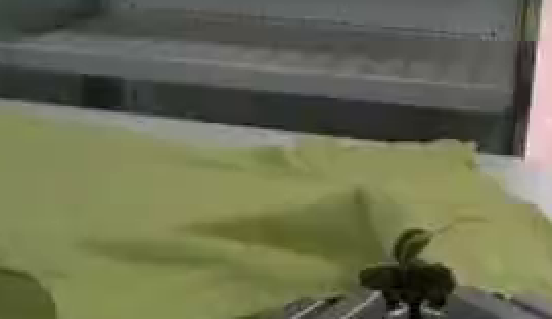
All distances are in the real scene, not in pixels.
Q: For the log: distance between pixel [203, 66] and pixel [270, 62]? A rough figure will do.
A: They're about 11 cm apart.
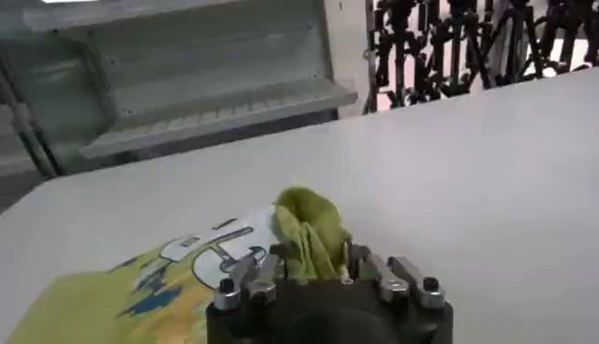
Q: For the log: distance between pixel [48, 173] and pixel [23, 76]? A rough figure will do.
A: They're about 26 cm apart.
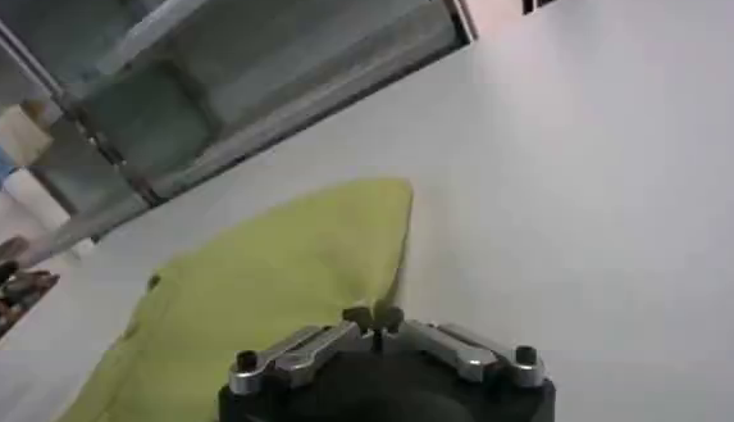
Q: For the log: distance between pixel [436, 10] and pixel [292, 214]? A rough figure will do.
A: They're about 94 cm apart.
